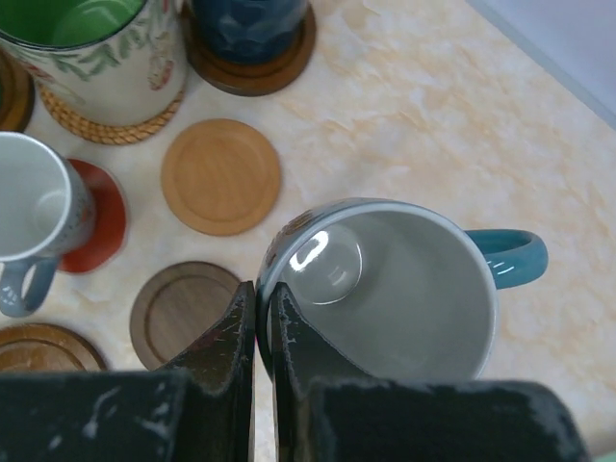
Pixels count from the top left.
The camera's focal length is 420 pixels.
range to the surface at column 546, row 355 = 352 millimetres
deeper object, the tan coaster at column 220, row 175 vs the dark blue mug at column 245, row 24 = The tan coaster
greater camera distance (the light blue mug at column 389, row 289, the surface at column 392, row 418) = The light blue mug at column 389, row 289
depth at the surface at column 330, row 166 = 336 millimetres
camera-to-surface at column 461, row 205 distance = 354 millimetres
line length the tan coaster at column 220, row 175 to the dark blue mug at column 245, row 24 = 106 millimetres
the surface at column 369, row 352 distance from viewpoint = 179 millimetres
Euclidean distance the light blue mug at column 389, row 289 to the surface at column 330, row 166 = 168 millimetres
